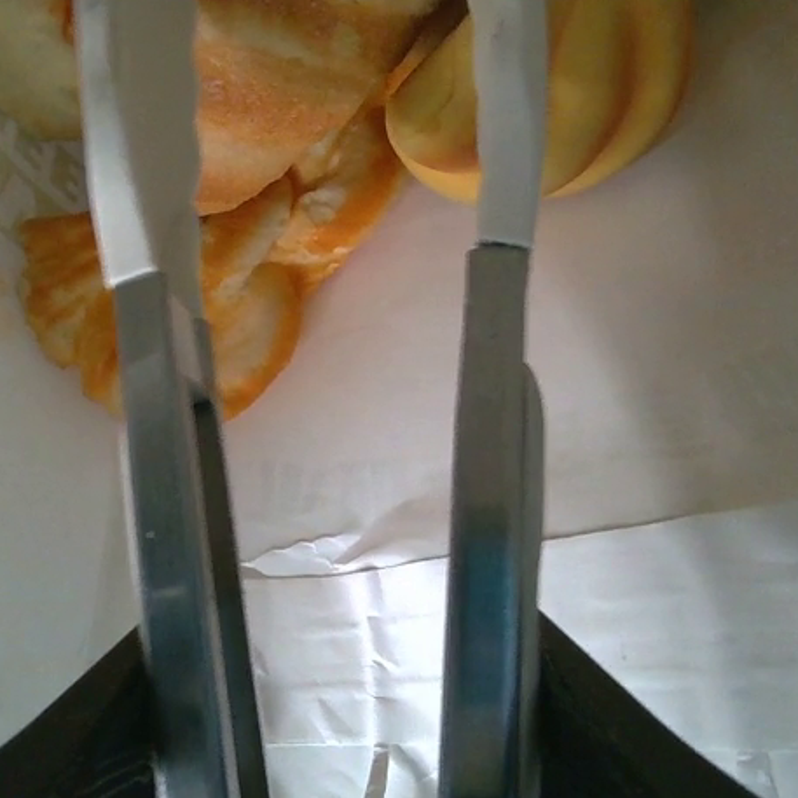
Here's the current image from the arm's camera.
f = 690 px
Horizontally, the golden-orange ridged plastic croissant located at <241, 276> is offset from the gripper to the left.
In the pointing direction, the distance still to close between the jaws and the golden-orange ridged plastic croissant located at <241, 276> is 10.4 cm.
